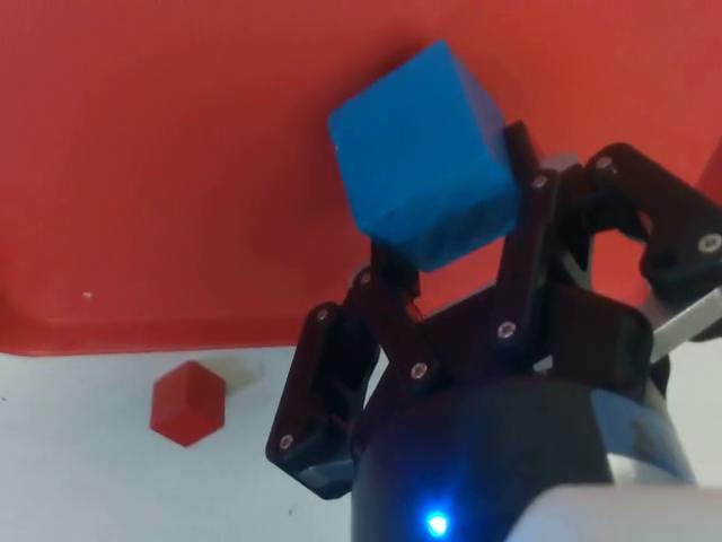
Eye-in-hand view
the surface at (72, 226) z distance from camera:
29.3 centimeters
the surface at (202, 388) z distance from camera:
36.8 centimeters
the surface at (117, 113) z distance from camera:
25.8 centimeters
the surface at (672, 113) z distance from camera:
29.2 centimeters
the surface at (94, 400) z distance from camera:
38.4 centimeters
the surface at (223, 447) z distance from camera:
43.7 centimeters
the surface at (47, 95) depth estimate:
24.9 centimeters
Euclidean distance the surface at (47, 95) to the surface at (202, 388):
17.4 centimeters
